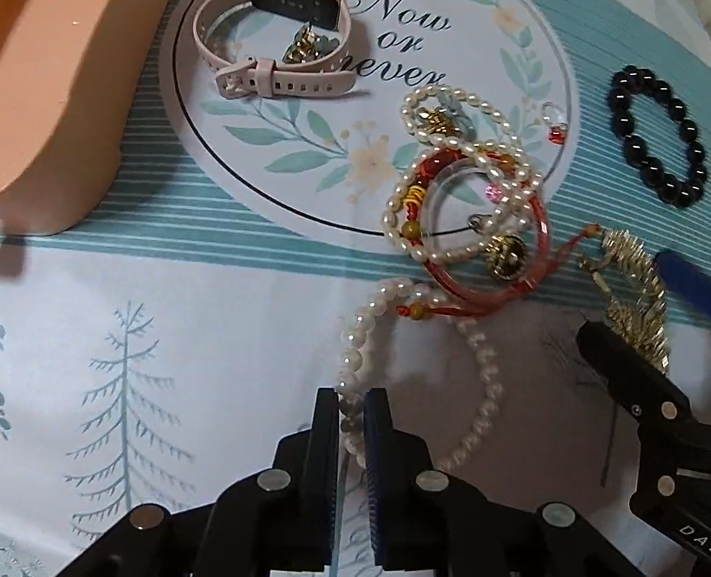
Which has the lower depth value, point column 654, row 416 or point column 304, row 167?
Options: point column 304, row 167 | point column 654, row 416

point column 654, row 416

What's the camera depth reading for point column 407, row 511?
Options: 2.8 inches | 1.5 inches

2.8 inches

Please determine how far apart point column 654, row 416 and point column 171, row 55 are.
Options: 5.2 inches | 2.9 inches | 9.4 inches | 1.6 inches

9.4 inches

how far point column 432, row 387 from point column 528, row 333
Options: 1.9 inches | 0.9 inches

1.9 inches

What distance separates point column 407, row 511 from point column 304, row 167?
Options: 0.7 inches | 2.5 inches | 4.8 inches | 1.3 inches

4.8 inches

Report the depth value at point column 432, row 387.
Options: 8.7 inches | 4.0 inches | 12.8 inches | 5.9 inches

5.9 inches

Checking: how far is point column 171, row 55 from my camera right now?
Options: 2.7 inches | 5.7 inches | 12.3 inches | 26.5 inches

5.7 inches

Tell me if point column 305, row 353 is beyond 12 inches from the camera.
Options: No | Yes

No

